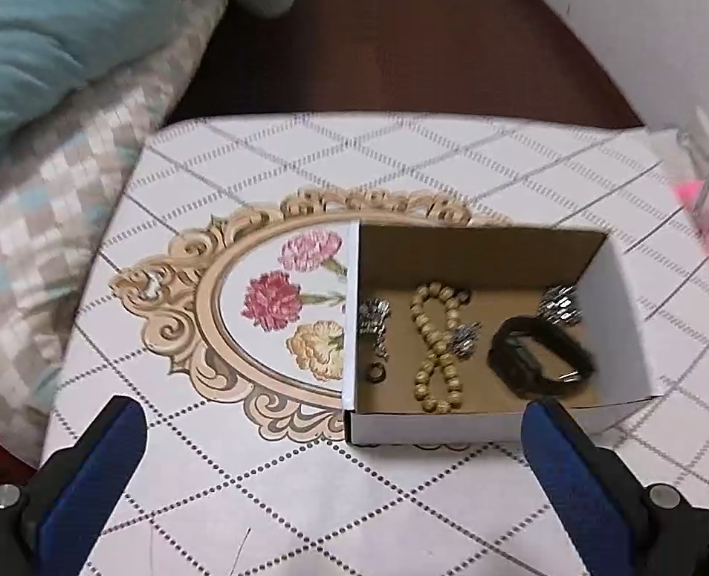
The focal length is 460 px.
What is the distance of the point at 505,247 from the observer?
291mm

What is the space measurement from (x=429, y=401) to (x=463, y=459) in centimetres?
4.4

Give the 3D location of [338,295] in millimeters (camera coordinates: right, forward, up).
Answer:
(-12, 331, -5)

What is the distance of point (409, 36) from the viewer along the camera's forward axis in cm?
139.3

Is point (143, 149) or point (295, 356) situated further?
point (143, 149)

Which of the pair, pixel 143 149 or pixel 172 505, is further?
pixel 143 149

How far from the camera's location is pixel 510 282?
12.77 inches

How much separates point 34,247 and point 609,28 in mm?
1536

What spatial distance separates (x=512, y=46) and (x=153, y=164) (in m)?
1.438

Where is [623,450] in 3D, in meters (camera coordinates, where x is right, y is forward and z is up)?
(0.189, 0.264, -0.115)

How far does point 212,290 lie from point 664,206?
43.6 centimetres

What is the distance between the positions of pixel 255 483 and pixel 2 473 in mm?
370

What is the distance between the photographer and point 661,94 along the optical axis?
0.928 metres

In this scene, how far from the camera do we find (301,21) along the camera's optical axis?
1460mm

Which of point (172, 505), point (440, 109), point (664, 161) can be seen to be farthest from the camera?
point (440, 109)

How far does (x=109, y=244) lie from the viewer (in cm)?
35.4

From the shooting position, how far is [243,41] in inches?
54.46

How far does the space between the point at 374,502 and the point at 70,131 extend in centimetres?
46.0

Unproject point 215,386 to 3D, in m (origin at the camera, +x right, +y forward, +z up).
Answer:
(-0.092, 0.292, -0.067)

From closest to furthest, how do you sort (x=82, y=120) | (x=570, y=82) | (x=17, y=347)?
(x=17, y=347) → (x=82, y=120) → (x=570, y=82)

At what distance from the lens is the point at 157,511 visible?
245mm

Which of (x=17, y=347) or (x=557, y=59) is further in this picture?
(x=557, y=59)

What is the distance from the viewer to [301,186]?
1.276ft
